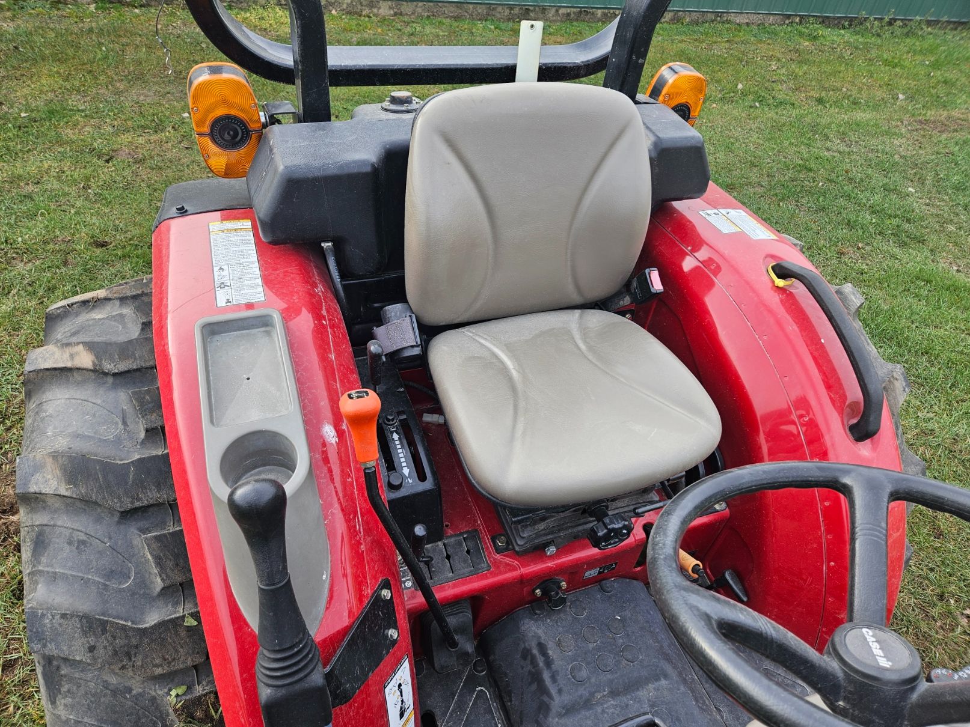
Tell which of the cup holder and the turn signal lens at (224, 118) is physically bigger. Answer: Comparing the turn signal lens at (224, 118) and the cup holder, the one that measures more along its longest axis is the turn signal lens.
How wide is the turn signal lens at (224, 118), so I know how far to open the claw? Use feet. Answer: The turn signal lens at (224, 118) is roughly 0.4 feet across.
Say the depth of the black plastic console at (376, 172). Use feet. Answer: The depth at the black plastic console at (376, 172) is 4.7 feet.
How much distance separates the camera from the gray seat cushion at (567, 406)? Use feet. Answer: The z-distance from the camera to the gray seat cushion at (567, 406) is 4.8 feet.
